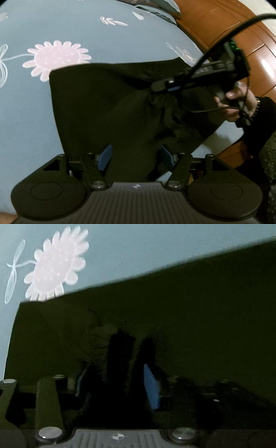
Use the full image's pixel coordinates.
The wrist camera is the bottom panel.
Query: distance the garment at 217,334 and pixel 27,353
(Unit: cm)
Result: 18.9cm.
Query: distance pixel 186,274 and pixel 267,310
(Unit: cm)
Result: 6.8cm.
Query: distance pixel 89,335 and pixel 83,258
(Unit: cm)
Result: 13.4cm.
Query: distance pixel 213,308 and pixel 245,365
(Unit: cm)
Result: 4.7cm.
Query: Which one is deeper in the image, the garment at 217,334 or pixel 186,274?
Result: Pixel 186,274.
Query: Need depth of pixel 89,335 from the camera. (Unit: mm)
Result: 177mm.
